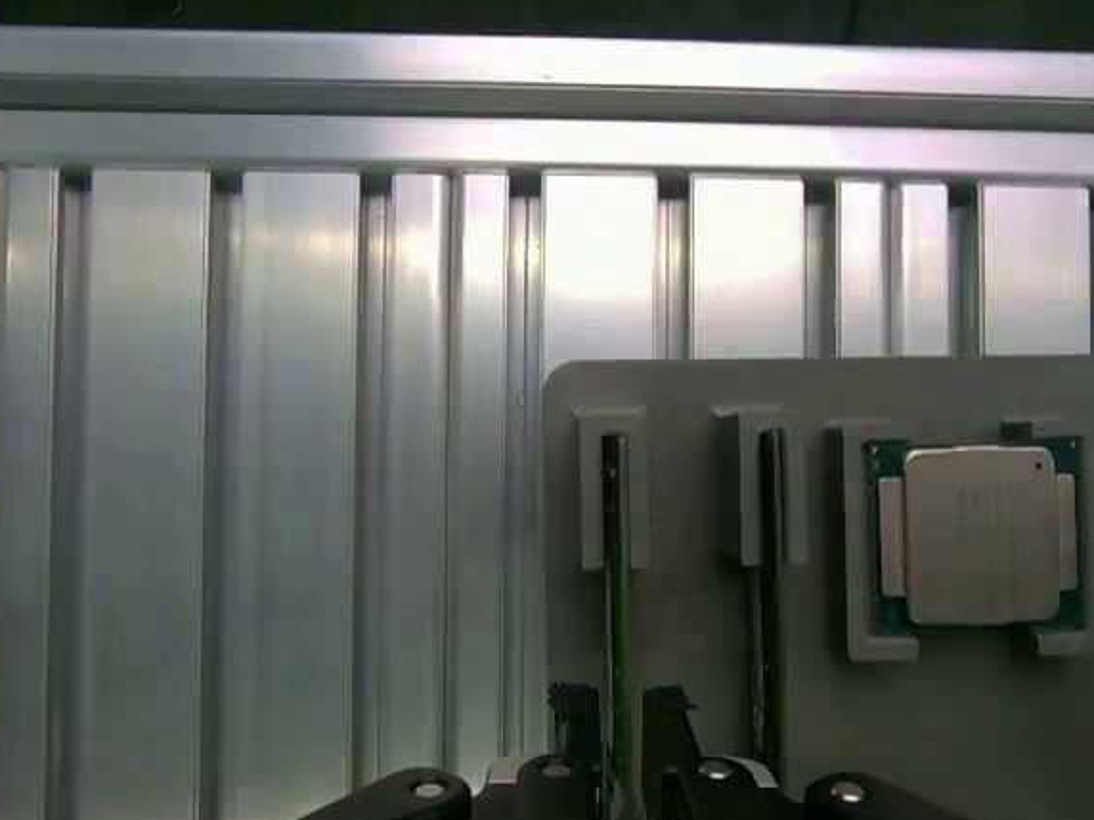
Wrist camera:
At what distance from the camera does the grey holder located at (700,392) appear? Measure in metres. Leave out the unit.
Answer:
0.19
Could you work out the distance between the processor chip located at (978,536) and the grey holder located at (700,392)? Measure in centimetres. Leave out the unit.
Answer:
8
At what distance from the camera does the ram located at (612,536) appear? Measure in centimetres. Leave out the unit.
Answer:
17
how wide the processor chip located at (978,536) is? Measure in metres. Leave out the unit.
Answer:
0.04
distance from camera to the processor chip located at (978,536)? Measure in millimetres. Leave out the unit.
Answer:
180
